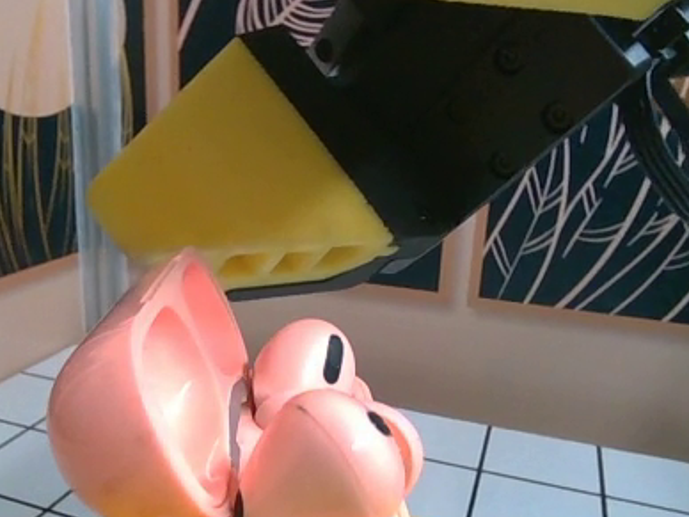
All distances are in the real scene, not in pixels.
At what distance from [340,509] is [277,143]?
96 millimetres

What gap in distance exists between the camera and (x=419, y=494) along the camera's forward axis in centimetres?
56.9

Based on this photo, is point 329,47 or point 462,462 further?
point 462,462

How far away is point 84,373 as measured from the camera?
61 millimetres

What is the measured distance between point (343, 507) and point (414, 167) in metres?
0.11

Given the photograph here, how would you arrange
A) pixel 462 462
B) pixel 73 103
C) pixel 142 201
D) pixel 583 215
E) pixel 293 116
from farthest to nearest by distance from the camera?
pixel 73 103 > pixel 583 215 > pixel 462 462 > pixel 293 116 > pixel 142 201

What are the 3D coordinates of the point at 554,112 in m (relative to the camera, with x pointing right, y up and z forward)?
(0.041, 0.028, 0.143)

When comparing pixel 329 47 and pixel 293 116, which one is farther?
pixel 329 47

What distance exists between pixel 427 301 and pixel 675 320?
23.8 centimetres

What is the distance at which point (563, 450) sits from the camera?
659 mm

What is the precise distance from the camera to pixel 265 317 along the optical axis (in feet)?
2.68

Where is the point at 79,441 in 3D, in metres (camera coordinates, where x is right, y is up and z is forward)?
(-0.024, -0.016, 0.060)

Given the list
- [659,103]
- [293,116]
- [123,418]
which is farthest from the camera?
[659,103]

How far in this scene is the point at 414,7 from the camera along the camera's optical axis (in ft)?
0.51

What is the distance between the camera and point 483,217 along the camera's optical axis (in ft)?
2.40

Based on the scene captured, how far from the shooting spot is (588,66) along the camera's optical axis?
5.37 inches

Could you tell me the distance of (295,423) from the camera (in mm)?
64

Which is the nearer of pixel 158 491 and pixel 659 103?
pixel 158 491

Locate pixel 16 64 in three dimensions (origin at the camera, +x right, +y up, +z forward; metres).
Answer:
(-0.336, 0.199, 0.704)

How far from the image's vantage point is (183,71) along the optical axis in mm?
788

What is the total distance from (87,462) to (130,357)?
0.034 feet

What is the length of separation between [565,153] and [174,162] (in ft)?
2.05

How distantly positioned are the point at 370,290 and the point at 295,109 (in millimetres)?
627
